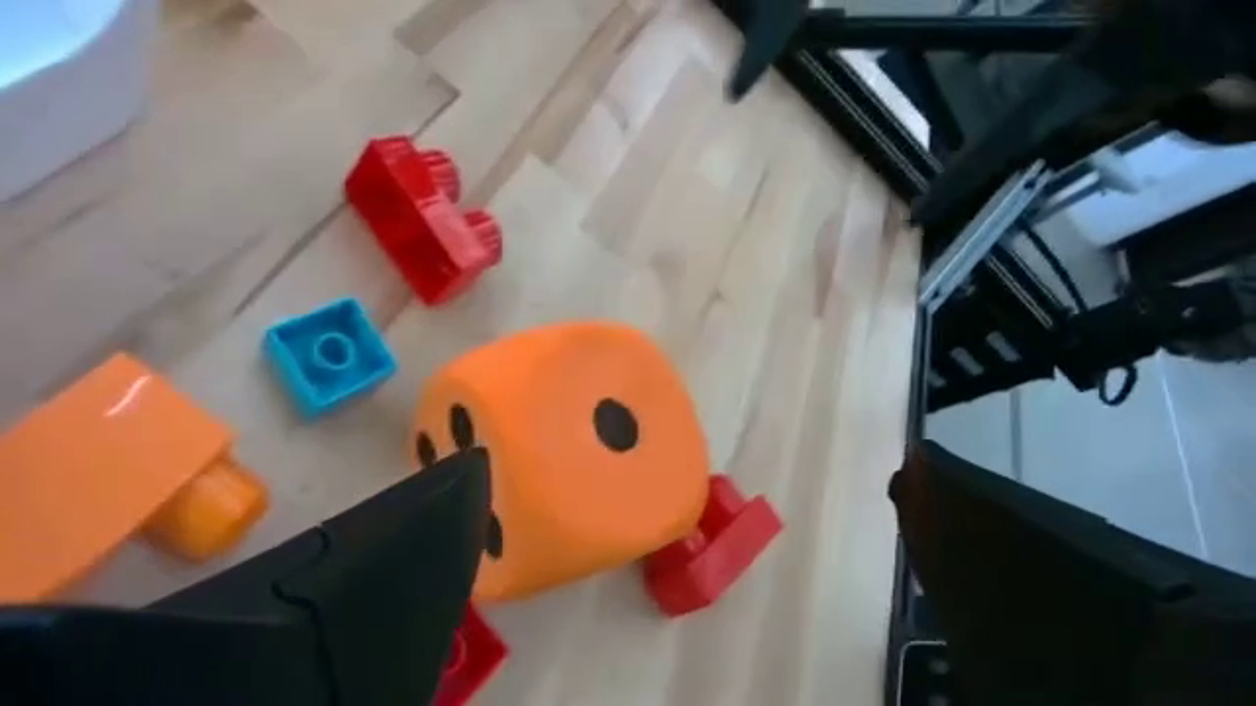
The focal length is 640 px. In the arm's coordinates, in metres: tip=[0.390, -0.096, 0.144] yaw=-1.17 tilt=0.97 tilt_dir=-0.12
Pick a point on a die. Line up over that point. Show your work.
Die: at (570, 471)
Spot straight below the gripper: (403, 570)
Error right in the image ≈ 0.021 m
Error up in the image ≈ 0.021 m
Image right, in the arm's axes = (cos(yaw), sin(yaw)) = (cos(-1.17), sin(-1.17)) = (0.390, -0.921)
Image up, in the arm's axes = (-sin(yaw), cos(yaw)) = (0.921, 0.390)
Move = error right · image right + error up · image up = 0.021 · (0.390, -0.921) + 0.021 · (0.921, 0.390) = (0.028, -0.011) m
New position = tip + move = (0.390, -0.096) + (0.028, -0.011) = (0.418, -0.107) m
Distance to move = √(0.028² + (-0.011)²) = 0.030 m
Lined up to begin with (within 0.02 m)? 0.030 ≥ 0.02, so no
